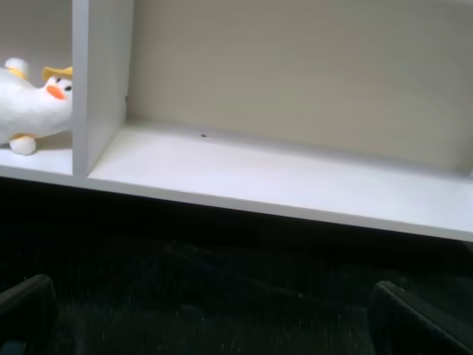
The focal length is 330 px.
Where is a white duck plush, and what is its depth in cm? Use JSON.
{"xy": [8, 111], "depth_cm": 30.4}
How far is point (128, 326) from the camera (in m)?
0.275
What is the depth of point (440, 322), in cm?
7.2
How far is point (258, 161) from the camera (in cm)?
41.7
